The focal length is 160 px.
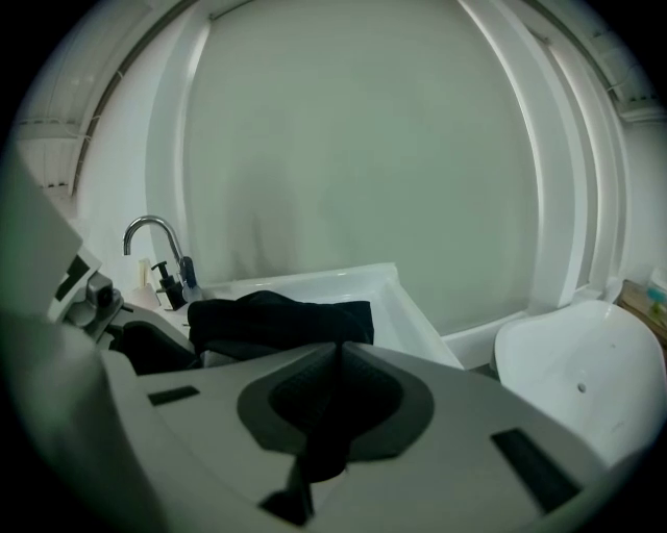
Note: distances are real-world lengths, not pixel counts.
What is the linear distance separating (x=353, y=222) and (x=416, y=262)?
9.37 inches

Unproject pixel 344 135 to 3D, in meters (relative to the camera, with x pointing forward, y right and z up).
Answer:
(0.383, 0.024, 0.379)

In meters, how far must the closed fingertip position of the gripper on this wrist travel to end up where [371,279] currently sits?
0.25

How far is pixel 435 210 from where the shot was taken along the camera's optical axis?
0.43 m

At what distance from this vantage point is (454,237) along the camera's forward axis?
0.44 metres

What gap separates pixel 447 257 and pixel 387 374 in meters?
0.53

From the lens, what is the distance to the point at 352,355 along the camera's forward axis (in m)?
0.09

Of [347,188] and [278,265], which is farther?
[278,265]

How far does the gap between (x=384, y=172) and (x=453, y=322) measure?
604 millimetres

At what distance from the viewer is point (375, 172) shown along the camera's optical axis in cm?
40.9

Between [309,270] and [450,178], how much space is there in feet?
1.78

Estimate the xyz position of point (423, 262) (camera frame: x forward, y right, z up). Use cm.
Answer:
(47.2, 28.3, 0.8)

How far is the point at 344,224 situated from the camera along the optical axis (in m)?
0.46

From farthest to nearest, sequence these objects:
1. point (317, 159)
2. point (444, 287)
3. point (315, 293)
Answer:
point (444, 287)
point (317, 159)
point (315, 293)

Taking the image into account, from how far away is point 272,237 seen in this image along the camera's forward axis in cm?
47.8

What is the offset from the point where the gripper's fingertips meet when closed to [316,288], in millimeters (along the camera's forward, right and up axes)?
(243, -38, 0)

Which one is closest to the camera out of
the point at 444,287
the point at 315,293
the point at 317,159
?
the point at 315,293

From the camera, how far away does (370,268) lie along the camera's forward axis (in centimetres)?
34.5

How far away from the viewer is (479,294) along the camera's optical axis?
0.49 meters

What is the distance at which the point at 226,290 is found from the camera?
36.1 centimetres

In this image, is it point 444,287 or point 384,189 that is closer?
point 384,189

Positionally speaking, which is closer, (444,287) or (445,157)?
(445,157)

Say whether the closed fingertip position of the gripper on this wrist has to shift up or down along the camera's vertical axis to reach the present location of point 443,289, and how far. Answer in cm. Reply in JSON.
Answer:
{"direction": "down", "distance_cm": 3.4}

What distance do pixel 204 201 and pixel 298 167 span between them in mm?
384

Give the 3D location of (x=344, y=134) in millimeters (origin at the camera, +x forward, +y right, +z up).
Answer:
(382, 24, 383)

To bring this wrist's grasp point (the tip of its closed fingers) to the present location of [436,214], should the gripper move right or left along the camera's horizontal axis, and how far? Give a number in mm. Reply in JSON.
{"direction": "right", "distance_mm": 318}

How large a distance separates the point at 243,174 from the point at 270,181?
0.11 meters
